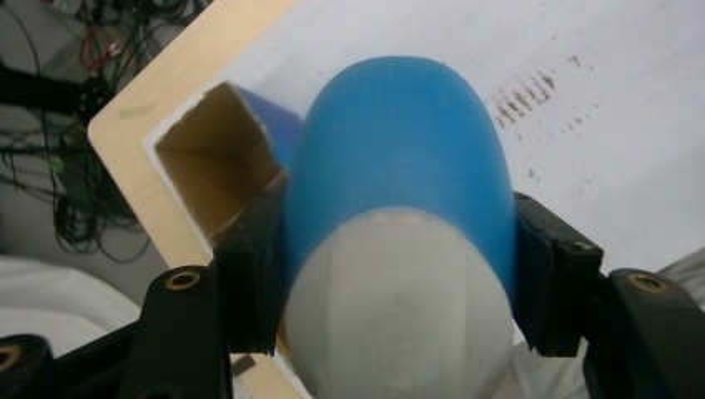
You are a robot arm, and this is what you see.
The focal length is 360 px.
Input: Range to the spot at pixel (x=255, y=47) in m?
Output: 0.471 m.
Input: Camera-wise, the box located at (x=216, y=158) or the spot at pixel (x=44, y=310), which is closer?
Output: The box located at (x=216, y=158).
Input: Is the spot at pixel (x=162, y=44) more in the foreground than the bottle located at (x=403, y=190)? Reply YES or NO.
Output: NO.
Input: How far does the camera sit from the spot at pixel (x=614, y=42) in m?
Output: 0.382 m.
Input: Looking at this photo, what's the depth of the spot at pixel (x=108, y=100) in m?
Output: 1.284 m.
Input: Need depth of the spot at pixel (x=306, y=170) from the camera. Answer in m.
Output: 0.086 m.
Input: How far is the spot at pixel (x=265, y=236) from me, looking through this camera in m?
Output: 0.078 m.
